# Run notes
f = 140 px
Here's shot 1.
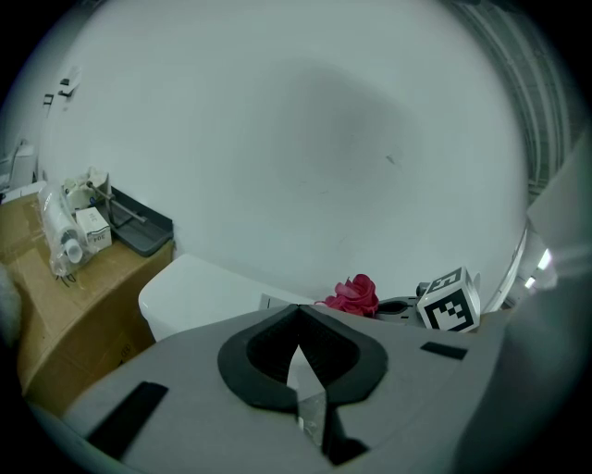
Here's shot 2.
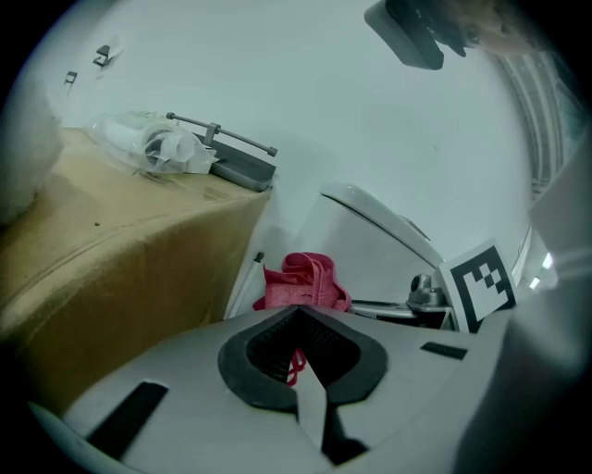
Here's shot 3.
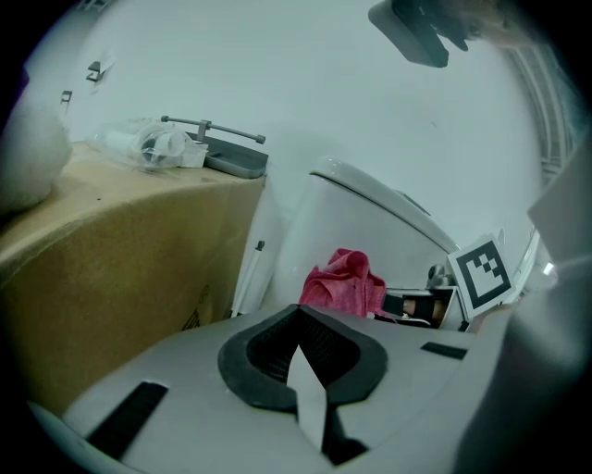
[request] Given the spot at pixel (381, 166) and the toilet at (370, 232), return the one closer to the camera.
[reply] the toilet at (370, 232)
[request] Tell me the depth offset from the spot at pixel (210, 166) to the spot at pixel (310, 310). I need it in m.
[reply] about -0.154 meters
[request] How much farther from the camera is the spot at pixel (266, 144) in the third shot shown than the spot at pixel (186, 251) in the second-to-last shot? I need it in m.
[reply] 0.238 meters
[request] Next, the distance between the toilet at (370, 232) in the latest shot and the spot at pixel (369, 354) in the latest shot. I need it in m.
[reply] about 0.153 meters
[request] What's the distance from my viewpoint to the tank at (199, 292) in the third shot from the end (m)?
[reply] about 0.157 meters
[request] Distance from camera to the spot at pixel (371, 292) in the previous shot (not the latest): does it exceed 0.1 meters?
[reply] yes
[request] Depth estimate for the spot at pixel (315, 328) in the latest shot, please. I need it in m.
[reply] about 0.081 meters
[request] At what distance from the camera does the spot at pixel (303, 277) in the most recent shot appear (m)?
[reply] about 0.202 meters
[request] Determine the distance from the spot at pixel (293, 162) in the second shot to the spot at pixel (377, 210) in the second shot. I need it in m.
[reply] about 0.255 meters
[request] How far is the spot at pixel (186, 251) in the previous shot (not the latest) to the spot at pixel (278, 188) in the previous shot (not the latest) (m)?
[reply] about 0.303 meters
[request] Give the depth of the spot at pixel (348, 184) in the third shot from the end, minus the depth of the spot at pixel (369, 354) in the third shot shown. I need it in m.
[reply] 0.229 meters
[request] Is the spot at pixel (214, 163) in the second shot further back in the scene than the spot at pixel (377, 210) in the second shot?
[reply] yes
